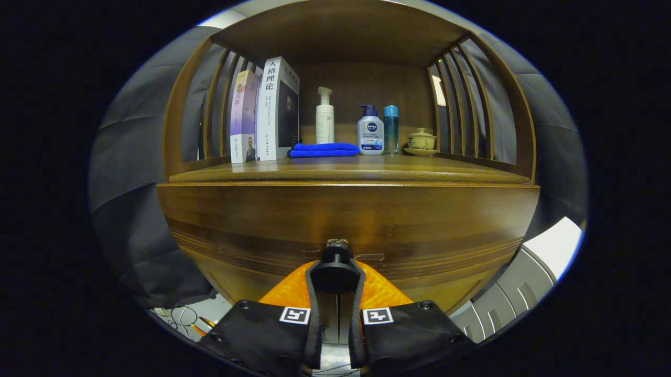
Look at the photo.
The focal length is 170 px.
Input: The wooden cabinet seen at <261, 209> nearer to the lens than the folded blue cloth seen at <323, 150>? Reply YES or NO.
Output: YES.
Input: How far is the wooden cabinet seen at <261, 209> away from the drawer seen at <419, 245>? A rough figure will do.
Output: Around 16 cm.
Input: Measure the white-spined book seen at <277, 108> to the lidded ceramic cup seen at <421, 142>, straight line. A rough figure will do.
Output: My estimate is 33 cm.
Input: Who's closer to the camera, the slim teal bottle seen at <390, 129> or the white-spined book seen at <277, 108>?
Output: the white-spined book
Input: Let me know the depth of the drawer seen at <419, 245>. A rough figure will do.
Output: That's 15 cm.
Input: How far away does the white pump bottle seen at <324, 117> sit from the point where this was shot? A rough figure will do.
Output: The camera is 35 cm from the white pump bottle seen at <324, 117>.
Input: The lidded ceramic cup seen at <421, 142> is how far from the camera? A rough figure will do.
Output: Roughly 36 cm from the viewpoint.
